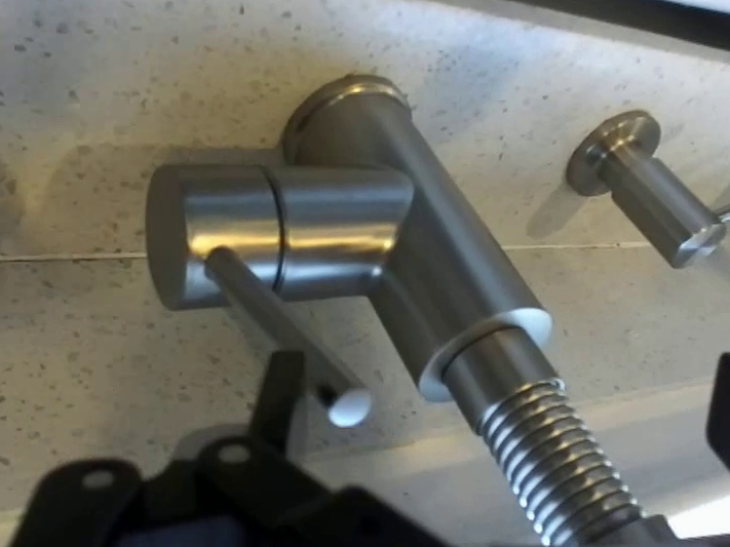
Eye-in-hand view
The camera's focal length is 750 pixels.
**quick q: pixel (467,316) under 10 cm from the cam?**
no

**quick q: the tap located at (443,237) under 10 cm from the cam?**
no

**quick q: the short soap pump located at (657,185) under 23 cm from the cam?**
no

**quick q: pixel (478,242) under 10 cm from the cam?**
no

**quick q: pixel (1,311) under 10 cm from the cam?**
no

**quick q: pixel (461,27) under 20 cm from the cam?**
no

